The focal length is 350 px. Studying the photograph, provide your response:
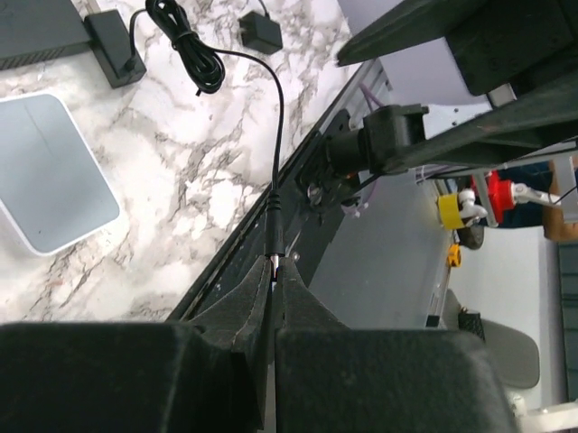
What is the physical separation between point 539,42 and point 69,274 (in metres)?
0.32

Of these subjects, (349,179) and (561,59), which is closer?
(561,59)

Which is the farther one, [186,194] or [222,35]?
[222,35]

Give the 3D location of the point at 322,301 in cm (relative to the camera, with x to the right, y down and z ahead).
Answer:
(4.4, 11.4, 50.0)

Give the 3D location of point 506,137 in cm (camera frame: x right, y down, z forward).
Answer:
(9.4, -3.6, 15.3)

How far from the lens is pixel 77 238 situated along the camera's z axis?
251mm

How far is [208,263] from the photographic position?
36.2 cm

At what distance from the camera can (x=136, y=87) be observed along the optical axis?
12.62 inches

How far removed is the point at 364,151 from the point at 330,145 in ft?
0.18

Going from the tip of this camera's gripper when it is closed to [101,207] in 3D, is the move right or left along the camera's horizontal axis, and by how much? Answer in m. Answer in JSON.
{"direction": "left", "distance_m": 0.137}

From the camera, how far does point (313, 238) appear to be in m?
0.50

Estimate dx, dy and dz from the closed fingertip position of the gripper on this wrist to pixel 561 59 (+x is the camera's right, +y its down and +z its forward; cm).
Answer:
(12.6, -9.0, 0.6)

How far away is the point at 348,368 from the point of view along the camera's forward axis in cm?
3.0

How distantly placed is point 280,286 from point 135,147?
0.26 meters

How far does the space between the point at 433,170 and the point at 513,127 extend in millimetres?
732

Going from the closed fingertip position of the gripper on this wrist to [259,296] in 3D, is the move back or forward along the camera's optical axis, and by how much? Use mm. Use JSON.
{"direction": "back", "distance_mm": 51}

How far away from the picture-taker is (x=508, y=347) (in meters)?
2.08

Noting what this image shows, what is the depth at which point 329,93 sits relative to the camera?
57.5 cm

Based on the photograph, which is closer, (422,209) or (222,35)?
(222,35)

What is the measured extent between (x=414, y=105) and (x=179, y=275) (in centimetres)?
34.4

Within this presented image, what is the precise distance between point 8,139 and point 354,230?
46.5cm

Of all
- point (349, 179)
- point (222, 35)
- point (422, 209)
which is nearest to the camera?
point (222, 35)

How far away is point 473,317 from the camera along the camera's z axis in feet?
7.05

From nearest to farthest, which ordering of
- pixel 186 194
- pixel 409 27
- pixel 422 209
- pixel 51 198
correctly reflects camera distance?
pixel 409 27 < pixel 51 198 < pixel 186 194 < pixel 422 209

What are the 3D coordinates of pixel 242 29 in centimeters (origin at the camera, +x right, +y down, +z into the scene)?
(-6.0, -23.3, 42.7)

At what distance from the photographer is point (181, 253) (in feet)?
1.11

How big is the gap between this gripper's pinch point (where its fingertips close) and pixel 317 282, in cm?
35.5
